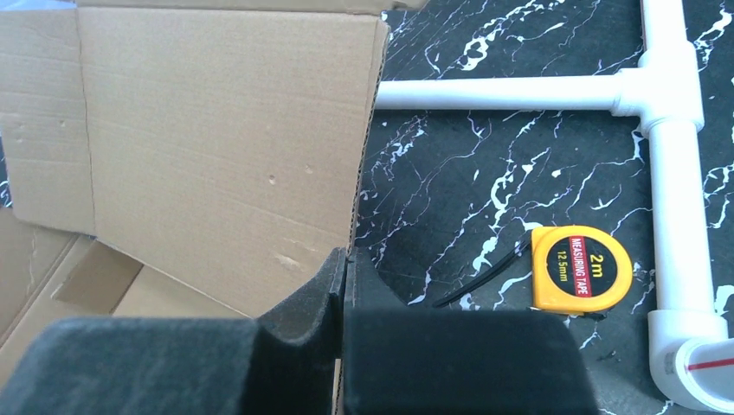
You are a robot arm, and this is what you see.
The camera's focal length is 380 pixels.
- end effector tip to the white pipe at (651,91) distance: 25.5 cm
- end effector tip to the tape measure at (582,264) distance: 16.8 cm
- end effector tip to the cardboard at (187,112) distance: 12.9 cm
